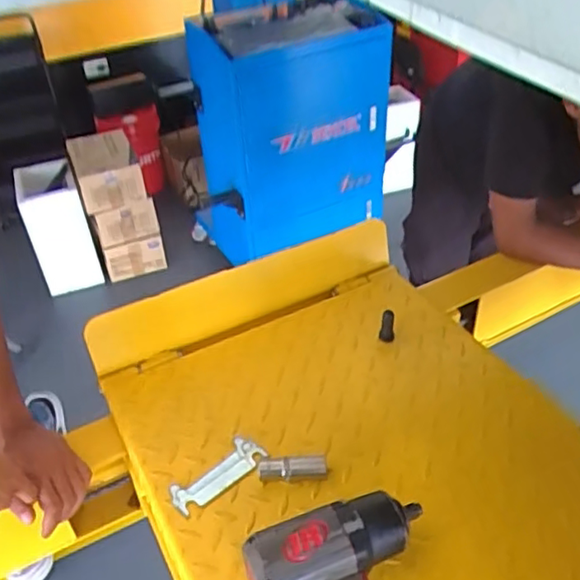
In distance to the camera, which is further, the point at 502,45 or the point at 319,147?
the point at 319,147

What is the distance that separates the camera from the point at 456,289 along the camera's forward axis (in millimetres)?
1062

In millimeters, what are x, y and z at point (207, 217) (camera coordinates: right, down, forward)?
(-330, -291, 2427)

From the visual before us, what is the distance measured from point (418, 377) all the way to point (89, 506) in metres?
0.490

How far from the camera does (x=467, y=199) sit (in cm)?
157.7

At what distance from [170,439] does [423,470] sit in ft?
0.999

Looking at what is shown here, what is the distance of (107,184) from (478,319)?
4.941 feet

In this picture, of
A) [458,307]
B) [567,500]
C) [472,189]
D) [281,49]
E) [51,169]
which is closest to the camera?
[567,500]

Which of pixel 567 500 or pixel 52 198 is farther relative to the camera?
pixel 52 198

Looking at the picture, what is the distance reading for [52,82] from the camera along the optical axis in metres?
2.457

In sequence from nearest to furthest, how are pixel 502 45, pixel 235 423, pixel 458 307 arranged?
pixel 502 45, pixel 235 423, pixel 458 307

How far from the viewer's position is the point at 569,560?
2.057 ft

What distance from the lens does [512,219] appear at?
1.090m

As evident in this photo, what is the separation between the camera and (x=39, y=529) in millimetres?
726

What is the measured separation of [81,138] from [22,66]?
0.445m

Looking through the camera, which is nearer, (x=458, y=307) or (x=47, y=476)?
(x=47, y=476)

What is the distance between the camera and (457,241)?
1698mm

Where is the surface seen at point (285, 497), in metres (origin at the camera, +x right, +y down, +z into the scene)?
(-0.005, 0.234, 0.687)

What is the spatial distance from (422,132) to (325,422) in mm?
1029

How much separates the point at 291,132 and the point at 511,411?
160.4 cm

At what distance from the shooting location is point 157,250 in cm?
242.1

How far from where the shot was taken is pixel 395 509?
0.614 m

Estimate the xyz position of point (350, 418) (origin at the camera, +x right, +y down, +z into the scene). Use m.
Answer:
(0.076, 0.163, 0.769)
